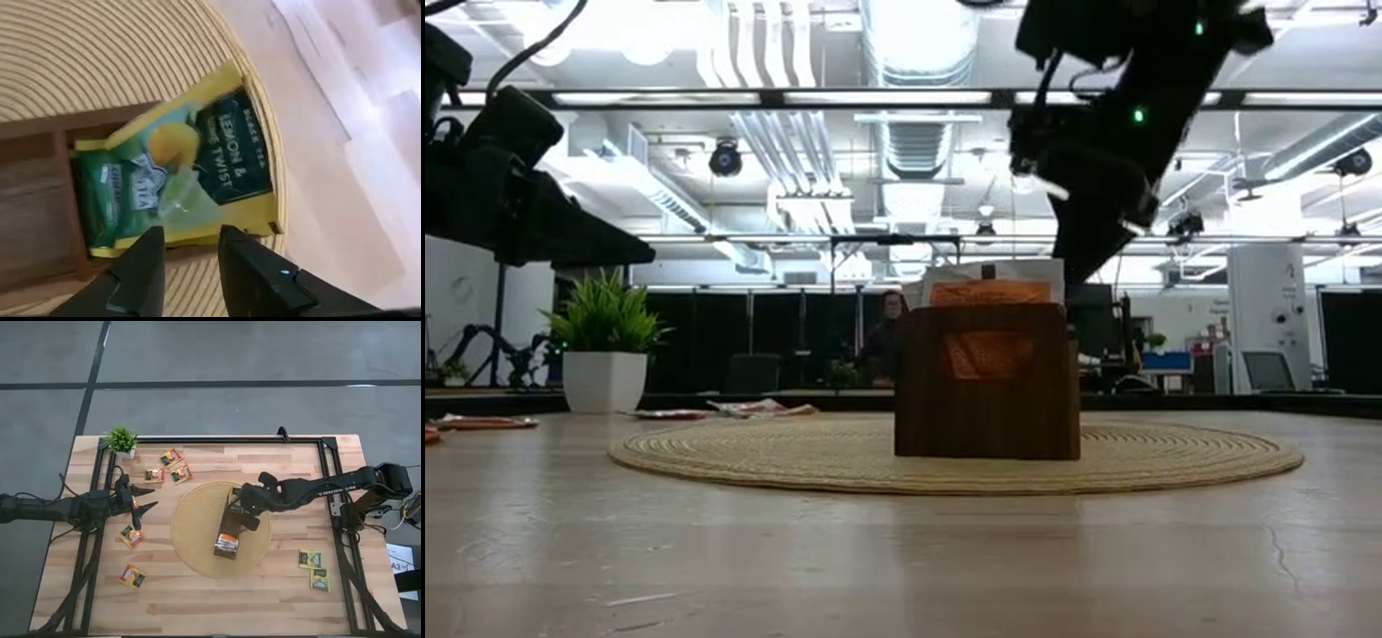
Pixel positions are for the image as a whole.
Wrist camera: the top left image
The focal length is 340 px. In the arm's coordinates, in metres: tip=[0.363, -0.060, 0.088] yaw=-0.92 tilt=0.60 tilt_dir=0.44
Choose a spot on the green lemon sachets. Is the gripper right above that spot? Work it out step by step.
Green lemon sachets: at (173, 167)
Going straight down, the gripper lands at: (168, 253)
Error right in the picture ≈ 0.000 m
Error up in the picture ≈ 0.040 m
Picture right, in the arm's axes = (cos(yaw), sin(yaw)) = (cos(-0.92), sin(-0.92)) = (0.606, -0.796)
Picture up, in the arm's axes = (-sin(yaw), cos(yaw)) = (0.796, 0.606)
Move = error right × picture right + error up × picture up = 0.000 × (0.606, -0.796) + 0.040 × (0.796, 0.606) = (0.032, 0.024) m
Target = tip + move = (0.363, -0.060) + (0.032, 0.024) = (0.395, -0.036) m
Length of the move = √(0.032² + 0.024²) = 0.040 m
Lined up (within 0.02 m)? 0.040 ≥ 0.02, so no
